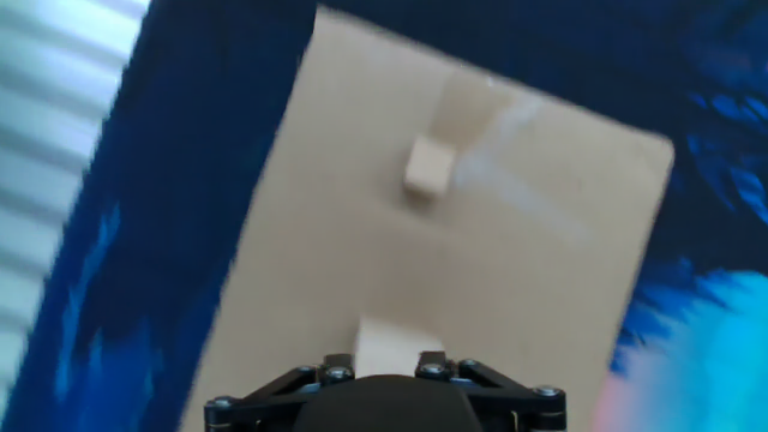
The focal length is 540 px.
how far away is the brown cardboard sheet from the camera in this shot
about 41.5 cm

